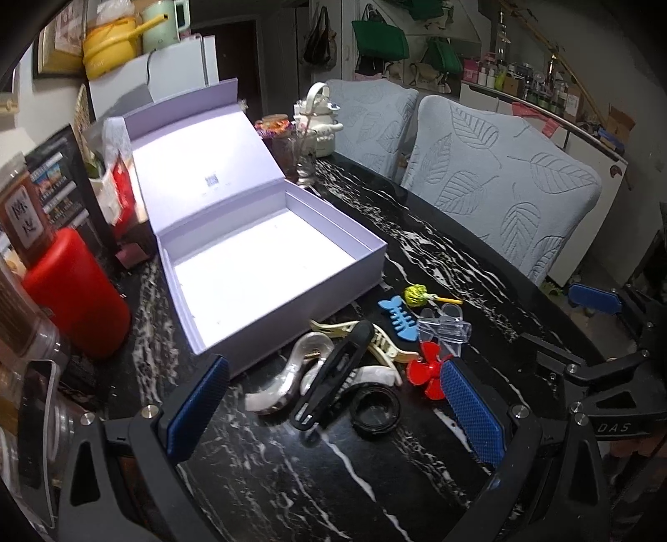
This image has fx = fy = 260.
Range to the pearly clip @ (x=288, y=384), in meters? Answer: Maybe 0.191 m.
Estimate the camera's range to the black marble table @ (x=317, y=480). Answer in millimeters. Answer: About 164 mm from the camera.
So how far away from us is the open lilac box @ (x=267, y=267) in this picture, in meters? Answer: 0.325 m from the camera.
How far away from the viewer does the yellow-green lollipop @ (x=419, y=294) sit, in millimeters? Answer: Approximately 266 mm.
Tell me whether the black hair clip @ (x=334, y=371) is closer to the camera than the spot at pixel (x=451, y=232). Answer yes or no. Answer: Yes.
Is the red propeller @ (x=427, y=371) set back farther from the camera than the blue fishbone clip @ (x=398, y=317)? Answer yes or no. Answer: No.
